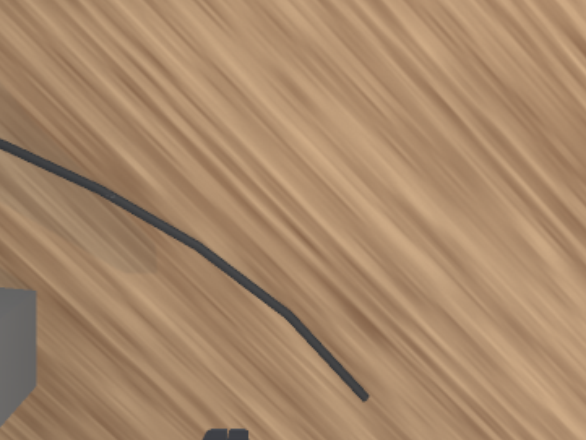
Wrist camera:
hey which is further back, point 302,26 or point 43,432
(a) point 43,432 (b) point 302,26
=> a
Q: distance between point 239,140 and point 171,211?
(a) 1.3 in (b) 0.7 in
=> a
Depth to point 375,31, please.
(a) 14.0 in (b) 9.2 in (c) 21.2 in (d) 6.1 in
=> d
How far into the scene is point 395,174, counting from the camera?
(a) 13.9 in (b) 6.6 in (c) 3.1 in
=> b
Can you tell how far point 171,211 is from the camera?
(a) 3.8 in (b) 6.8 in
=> b
